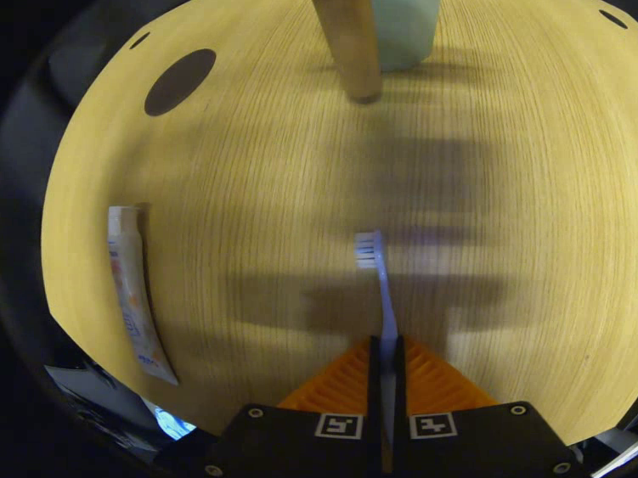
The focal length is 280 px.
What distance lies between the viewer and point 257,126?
0.158 m

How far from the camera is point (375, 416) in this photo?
0.236 ft

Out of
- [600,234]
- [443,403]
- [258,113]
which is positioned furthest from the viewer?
[258,113]

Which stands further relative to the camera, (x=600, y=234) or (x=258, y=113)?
(x=258, y=113)

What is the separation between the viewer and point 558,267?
0.103 metres

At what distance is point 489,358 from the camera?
0.111 metres

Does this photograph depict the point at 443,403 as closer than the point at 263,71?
Yes

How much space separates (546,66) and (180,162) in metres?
0.283

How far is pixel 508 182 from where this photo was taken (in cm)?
11.4

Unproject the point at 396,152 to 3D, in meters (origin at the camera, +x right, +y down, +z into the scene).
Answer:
(0.039, -0.052, 0.133)

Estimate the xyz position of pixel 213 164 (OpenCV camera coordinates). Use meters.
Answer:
(-0.072, -0.053, 0.164)

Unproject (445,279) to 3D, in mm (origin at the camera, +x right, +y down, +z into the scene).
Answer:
(61, 24, 121)

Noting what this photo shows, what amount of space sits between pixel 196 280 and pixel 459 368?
163 mm

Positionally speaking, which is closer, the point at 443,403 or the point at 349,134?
the point at 443,403

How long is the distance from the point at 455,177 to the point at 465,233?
34 millimetres

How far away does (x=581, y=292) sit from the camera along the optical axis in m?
0.096

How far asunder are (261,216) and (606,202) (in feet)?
0.693

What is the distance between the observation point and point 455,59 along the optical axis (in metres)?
0.126

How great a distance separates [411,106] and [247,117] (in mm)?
105

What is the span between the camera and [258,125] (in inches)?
6.21

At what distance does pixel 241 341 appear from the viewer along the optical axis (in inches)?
5.87

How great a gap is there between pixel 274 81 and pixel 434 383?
217 mm

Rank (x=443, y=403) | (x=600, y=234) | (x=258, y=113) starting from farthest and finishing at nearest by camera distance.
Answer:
(x=258, y=113)
(x=600, y=234)
(x=443, y=403)
